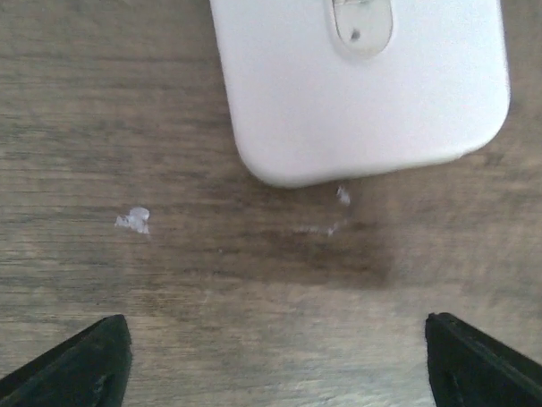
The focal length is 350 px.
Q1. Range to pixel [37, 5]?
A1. 100 millimetres

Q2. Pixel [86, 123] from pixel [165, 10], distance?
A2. 40 millimetres

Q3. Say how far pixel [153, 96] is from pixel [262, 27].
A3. 37 millimetres

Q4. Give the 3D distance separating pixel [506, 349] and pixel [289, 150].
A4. 66 millimetres

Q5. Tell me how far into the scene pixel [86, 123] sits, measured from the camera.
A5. 103 millimetres

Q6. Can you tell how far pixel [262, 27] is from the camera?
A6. 91 millimetres

